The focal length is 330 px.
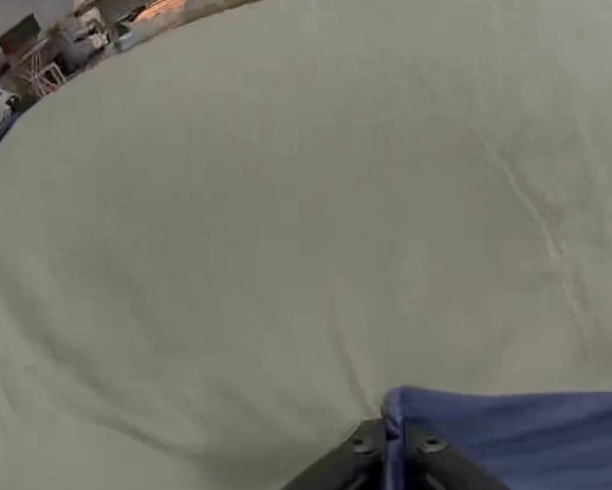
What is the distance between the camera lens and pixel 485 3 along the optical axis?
34.1 centimetres

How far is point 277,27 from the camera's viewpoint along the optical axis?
36.6 centimetres

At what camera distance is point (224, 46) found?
0.363 meters

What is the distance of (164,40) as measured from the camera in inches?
19.11

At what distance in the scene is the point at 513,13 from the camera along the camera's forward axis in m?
0.313

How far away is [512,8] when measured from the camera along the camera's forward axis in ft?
1.064

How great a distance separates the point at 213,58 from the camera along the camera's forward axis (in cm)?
34.6

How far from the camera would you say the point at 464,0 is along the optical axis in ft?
1.160

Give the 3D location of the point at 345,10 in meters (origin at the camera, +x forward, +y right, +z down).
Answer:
(0.366, 0.031, -0.308)

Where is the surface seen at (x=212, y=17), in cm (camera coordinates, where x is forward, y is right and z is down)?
(52.0, -19.9, -41.8)

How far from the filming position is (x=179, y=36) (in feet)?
1.549
